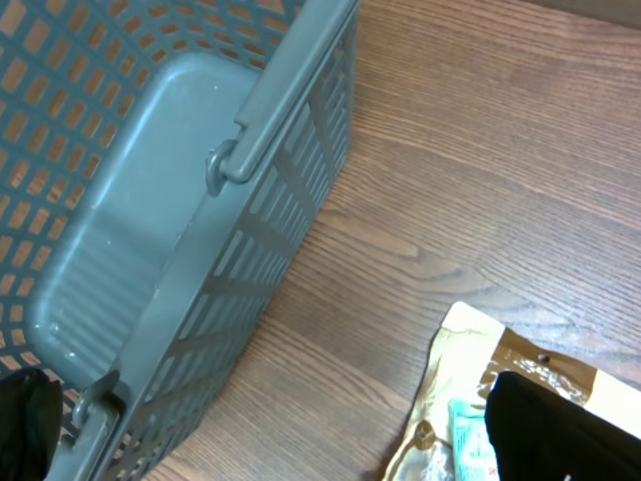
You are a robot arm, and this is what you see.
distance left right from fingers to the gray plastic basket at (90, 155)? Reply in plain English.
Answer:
Approximately 17.7cm left.
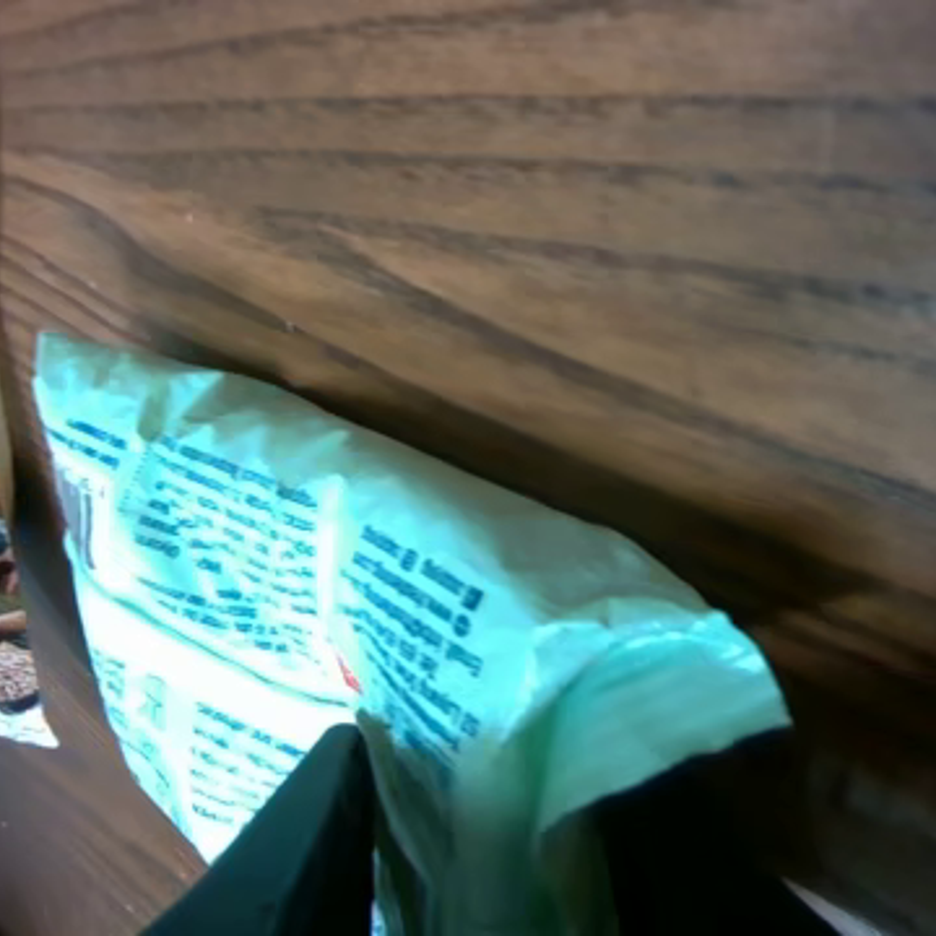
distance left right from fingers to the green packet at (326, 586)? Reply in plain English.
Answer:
Approximately 2.2cm left.
